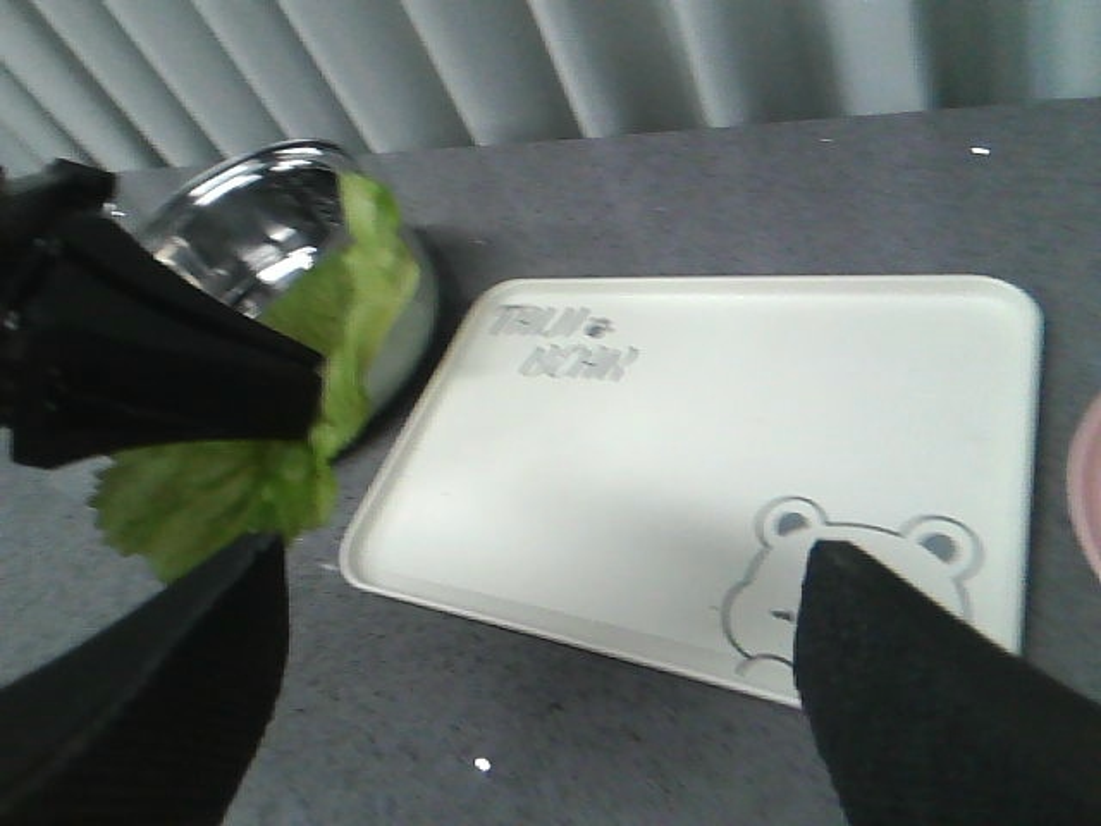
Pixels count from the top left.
Edge to edge, how wide is the tray in cm? Number only.
=> 38.1
What's the camera depth reading for the leaf in cm? Number only.
=> 25.2
How far back from the lens is the tray in cm? Number only.
=> 49.9
